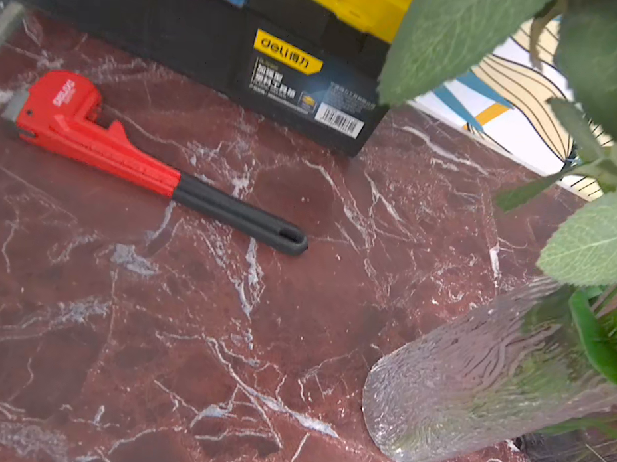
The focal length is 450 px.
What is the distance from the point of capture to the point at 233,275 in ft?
1.149

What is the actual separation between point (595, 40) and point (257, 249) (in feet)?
0.956

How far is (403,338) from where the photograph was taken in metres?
0.376

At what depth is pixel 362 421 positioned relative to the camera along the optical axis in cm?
32.7

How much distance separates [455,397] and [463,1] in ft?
0.646

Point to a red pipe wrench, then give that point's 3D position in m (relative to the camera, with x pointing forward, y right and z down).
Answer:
(103, 149), at (0.349, -0.146, -0.053)

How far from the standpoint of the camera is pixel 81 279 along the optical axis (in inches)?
12.28

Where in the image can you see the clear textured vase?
(477, 369)

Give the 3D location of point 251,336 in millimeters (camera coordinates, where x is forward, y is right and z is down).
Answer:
(331, -41, 75)

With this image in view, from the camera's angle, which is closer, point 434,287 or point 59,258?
point 59,258

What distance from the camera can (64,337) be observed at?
291 mm

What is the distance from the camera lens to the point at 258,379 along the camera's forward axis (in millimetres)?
317

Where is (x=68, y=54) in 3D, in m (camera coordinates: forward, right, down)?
(0.397, -0.189, -0.129)

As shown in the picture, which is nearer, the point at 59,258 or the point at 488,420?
the point at 488,420

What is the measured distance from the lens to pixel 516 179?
544 mm

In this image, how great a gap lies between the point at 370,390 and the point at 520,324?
149 mm

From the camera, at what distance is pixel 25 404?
10.49 inches

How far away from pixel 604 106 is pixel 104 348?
0.295 metres

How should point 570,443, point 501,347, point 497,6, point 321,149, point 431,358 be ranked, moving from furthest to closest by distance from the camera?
point 321,149, point 570,443, point 431,358, point 501,347, point 497,6
